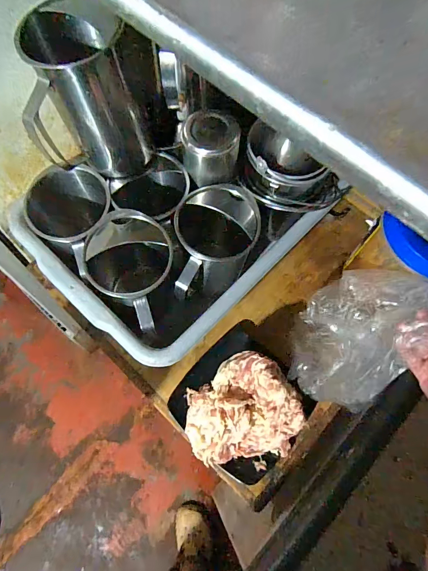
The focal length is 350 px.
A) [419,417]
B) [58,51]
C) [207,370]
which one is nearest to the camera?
[58,51]

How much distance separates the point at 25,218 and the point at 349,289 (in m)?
0.517

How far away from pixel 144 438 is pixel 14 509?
48.0cm

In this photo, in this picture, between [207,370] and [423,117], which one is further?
[207,370]

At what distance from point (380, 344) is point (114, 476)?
3.739ft

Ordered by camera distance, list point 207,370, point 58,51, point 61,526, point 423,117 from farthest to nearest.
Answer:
point 61,526 → point 207,370 → point 58,51 → point 423,117

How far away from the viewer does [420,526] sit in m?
0.435

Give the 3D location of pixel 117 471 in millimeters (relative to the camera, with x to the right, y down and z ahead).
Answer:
(-356, 684, 1237)

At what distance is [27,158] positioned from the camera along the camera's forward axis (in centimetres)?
55.0

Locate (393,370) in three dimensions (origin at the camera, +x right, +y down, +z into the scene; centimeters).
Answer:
(23.2, 11.1, 45.5)

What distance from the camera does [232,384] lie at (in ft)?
1.702

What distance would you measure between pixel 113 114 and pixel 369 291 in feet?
1.470

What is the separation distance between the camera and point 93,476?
121.8cm

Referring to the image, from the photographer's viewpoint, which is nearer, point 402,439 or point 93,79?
point 93,79

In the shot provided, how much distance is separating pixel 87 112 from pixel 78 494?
1246mm

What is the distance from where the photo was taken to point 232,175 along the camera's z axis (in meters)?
0.544

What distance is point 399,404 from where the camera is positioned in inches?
19.68

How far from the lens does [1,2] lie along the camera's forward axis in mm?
398

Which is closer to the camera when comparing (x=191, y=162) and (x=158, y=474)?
(x=191, y=162)

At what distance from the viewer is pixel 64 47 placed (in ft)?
1.395

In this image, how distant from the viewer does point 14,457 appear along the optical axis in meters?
1.184

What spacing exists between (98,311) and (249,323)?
0.937 ft

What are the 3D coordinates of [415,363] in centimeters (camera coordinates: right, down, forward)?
(27.2, 10.6, 47.6)
